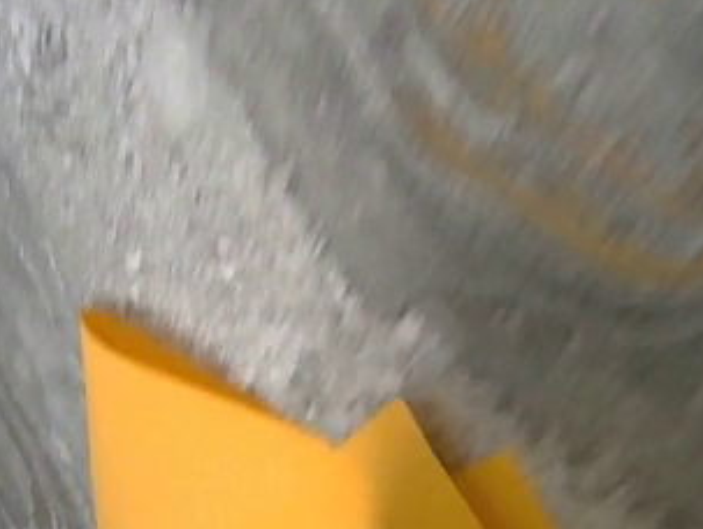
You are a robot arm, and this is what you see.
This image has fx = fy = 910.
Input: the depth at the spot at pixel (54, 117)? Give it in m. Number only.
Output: 0.122
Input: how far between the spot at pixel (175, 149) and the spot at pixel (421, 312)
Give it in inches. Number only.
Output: 1.5
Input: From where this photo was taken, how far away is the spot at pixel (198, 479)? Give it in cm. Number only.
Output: 11.6
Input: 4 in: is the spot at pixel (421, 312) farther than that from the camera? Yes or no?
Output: No.
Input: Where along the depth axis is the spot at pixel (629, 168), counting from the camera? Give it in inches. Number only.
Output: 2.5
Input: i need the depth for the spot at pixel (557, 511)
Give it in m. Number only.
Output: 0.076
